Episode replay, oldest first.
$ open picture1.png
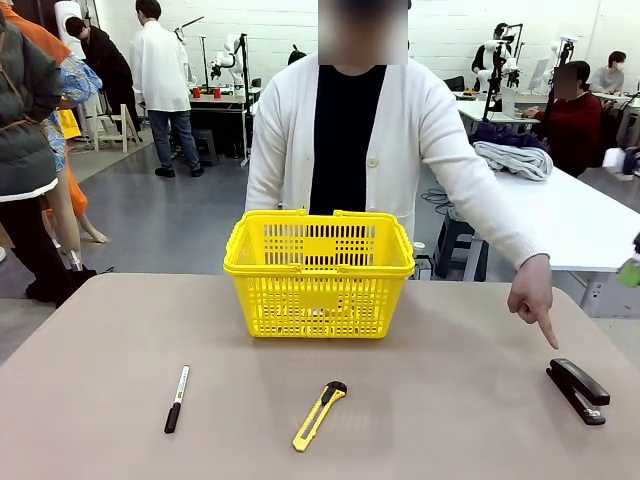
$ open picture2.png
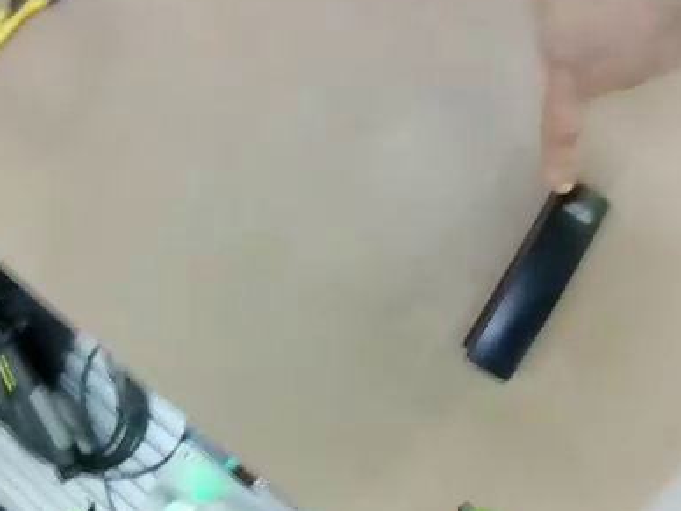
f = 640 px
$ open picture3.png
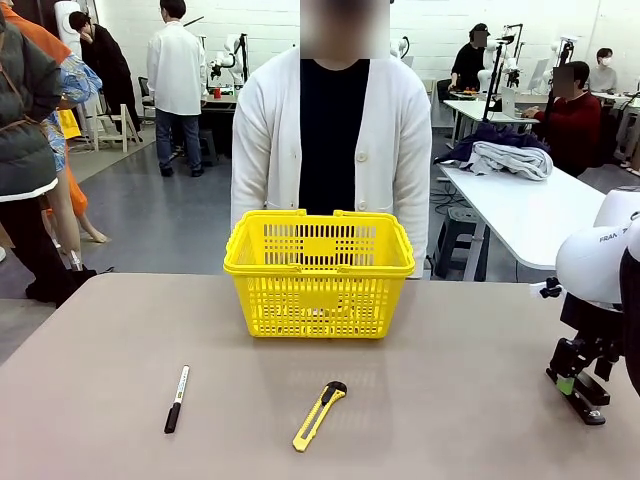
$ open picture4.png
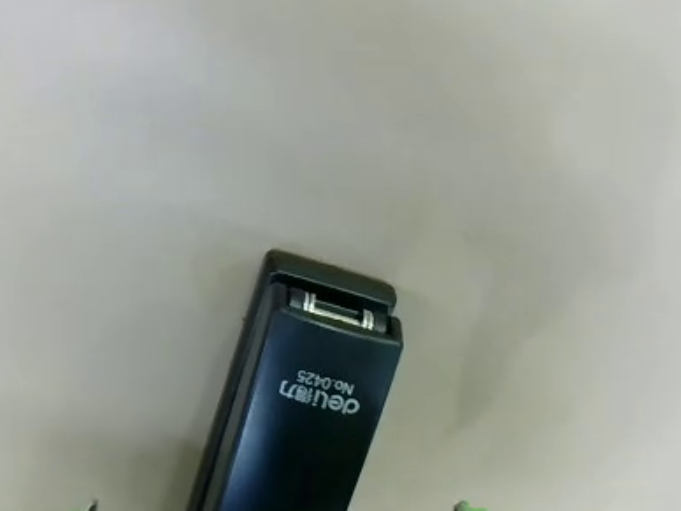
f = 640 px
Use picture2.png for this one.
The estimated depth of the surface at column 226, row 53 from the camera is 406 millimetres.
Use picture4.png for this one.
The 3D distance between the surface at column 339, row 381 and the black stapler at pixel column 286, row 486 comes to 24 millimetres.
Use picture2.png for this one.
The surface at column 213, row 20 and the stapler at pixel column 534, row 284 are 266 millimetres apart.
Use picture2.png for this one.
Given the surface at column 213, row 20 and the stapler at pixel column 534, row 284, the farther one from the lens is the surface at column 213, row 20.
